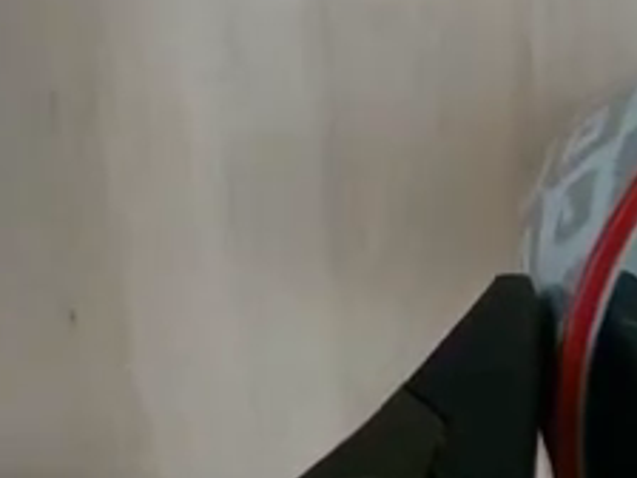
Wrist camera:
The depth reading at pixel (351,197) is 20.4 cm.
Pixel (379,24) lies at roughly 19.7 cm from the camera.
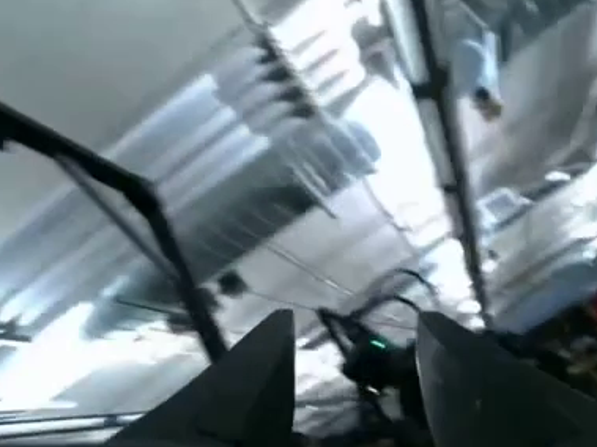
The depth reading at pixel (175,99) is 195.7 cm.
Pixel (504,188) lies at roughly 414.8 cm from the camera.
